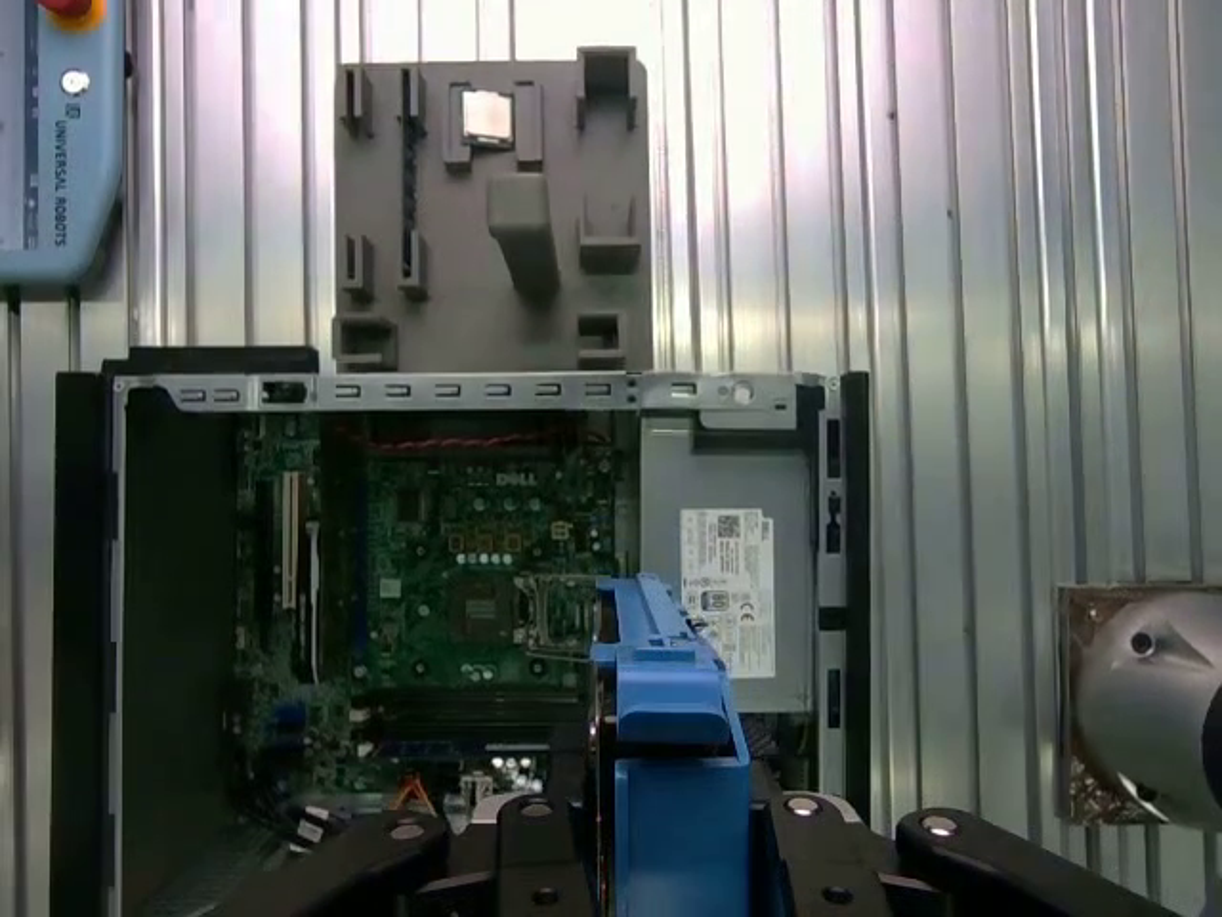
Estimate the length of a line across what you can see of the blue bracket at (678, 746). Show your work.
Real span ≈ 2.1 cm
Edges: (618, 752), (743, 741)
Apparent span = sqrt((743 - 618)^2 + (752 - 741)^2) = 125 px
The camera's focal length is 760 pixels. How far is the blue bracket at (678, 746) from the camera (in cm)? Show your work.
Depth = focal length * real span / apparent span = 760 * 2.1 / 125 = 12.8 cm
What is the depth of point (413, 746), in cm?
47.2
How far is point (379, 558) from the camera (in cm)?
48.6
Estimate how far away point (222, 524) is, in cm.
46.4
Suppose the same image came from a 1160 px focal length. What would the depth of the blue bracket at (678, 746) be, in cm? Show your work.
Depth = focal length * real span / apparent span = 1160 * 2.1 / 125 = 19.5 cm
